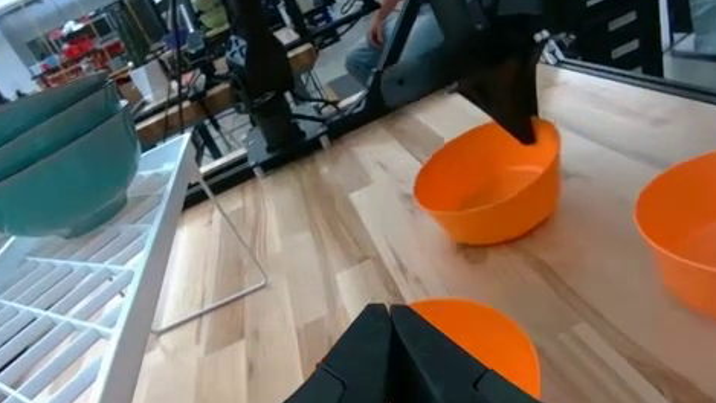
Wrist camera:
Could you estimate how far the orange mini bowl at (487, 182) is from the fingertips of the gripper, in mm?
about 363 millimetres
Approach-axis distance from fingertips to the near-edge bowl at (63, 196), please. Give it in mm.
about 168 millimetres
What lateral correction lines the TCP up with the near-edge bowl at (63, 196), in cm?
left 17.0 centimetres
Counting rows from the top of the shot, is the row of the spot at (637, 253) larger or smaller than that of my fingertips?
smaller
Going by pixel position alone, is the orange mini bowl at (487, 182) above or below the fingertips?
above
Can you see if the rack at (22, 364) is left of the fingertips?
yes
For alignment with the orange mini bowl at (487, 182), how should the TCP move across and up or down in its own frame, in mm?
right 112 millimetres, down 43 millimetres
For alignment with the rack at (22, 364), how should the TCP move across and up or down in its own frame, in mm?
left 141 millimetres, down 56 millimetres
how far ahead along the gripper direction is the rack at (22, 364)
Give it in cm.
about 7.0 centimetres
